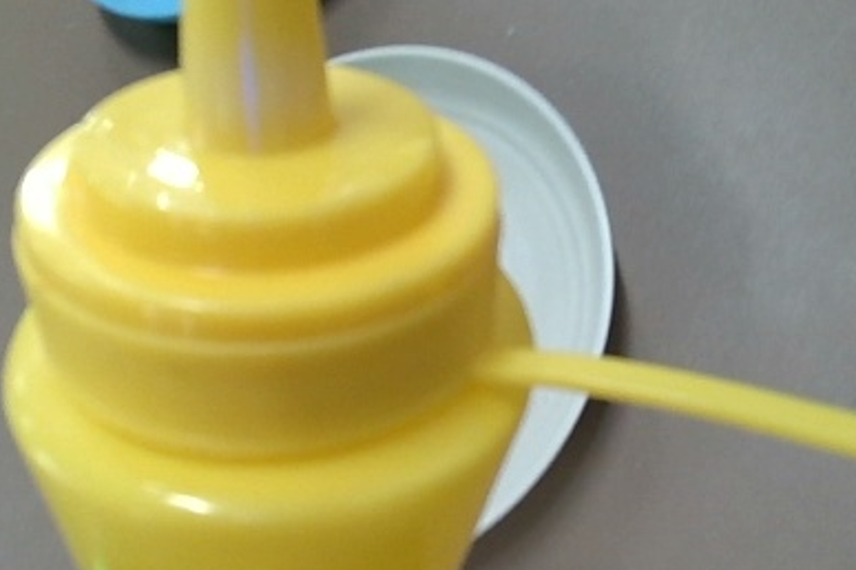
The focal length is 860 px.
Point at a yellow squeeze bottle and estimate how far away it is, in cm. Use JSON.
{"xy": [264, 438], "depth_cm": 6.6}
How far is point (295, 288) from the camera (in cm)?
6.3
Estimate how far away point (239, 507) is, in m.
0.066
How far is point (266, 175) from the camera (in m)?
0.065
